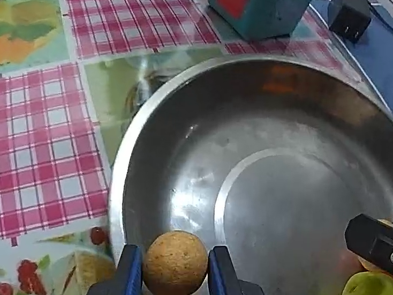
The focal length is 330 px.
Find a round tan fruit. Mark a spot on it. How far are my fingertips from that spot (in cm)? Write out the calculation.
Where the fingertips would meet: pixel (170, 254), depth ≈ 13.1 cm
Round tan fruit: pixel (175, 264), depth ≈ 10.5 cm
Forward = object depth − fingertip depth = 10.5 − 13.1 = -2.6 cm
Right of the fingertips ≈ 0.2 cm
Down from the fingertips ≈ -0.3 cm
Total distance = √(forward² + right² + down²) = √((-2.6)² + 0.2² + (-0.3)²) = 2.6 cm
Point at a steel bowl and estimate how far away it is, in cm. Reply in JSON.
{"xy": [273, 91], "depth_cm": 22.2}
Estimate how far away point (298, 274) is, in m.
0.18
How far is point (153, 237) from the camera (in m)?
0.17
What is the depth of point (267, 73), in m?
0.21
